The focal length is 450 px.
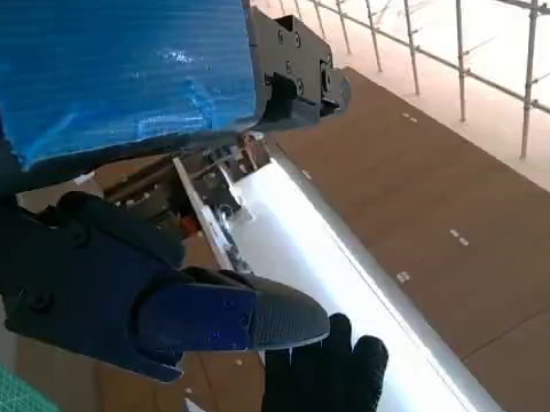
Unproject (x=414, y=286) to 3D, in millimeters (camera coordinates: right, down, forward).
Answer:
(702, 408, 2275)

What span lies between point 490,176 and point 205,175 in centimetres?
193.9

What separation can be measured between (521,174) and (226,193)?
1.903m

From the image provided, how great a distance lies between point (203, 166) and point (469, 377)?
7.534 ft

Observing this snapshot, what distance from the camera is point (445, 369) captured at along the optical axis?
2011mm

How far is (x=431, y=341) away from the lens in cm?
211.0

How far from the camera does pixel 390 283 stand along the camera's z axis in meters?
2.381

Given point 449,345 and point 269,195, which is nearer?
point 449,345

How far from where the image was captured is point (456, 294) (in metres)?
2.172

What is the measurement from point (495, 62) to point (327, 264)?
6.042 feet

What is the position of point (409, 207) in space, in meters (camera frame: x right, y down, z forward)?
(0.775, 0.010, 2.606)

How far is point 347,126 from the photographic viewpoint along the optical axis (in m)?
3.250

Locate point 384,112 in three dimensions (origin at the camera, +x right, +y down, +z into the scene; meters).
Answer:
(0.779, -0.665, 3.228)

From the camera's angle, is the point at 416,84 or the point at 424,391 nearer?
the point at 424,391

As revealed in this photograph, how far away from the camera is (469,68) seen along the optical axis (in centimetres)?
332.9

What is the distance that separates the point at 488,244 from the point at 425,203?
1.402ft

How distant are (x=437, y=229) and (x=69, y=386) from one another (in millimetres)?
1956

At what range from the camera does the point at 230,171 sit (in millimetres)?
3506

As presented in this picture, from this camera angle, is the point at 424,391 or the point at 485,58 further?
the point at 485,58

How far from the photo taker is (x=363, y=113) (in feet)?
10.783

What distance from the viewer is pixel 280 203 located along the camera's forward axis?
3195mm
